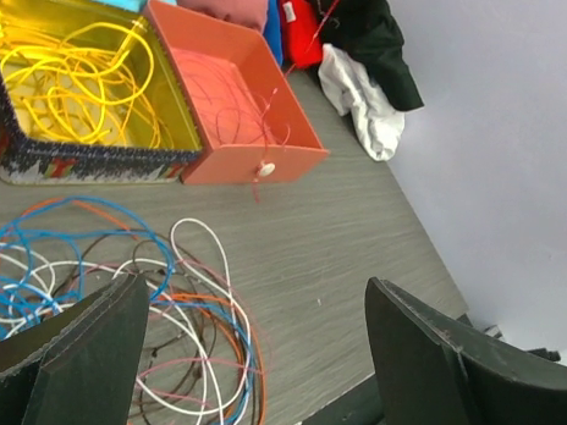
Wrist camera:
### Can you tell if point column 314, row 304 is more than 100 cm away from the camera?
No

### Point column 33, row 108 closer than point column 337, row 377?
Yes

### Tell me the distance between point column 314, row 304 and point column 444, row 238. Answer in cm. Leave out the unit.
39.4

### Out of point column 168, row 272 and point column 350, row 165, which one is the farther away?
point column 350, row 165

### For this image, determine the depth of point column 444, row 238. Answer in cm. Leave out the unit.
82.9

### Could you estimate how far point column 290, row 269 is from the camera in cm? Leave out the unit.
52.6

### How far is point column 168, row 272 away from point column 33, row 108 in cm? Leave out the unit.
18.1

